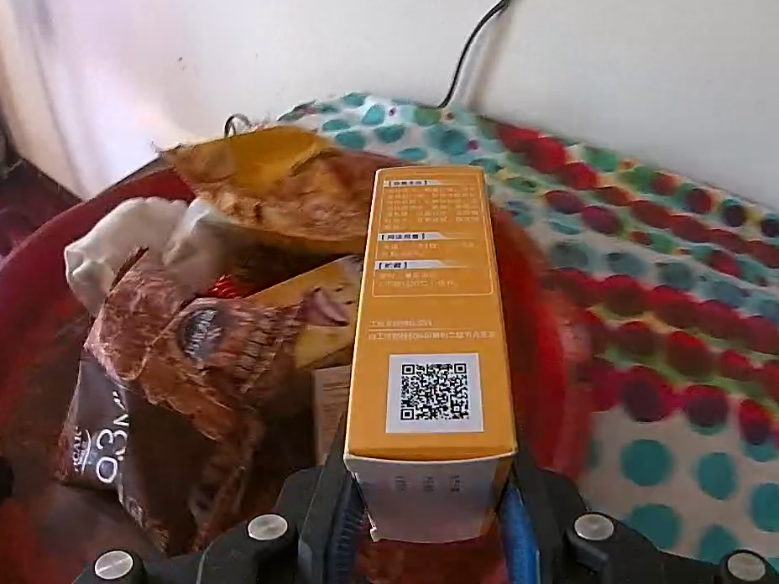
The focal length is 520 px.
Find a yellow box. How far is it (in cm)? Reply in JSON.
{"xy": [428, 411], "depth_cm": 9.0}
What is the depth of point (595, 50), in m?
0.33
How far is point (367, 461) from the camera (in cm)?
8.6
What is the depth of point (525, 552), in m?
0.08
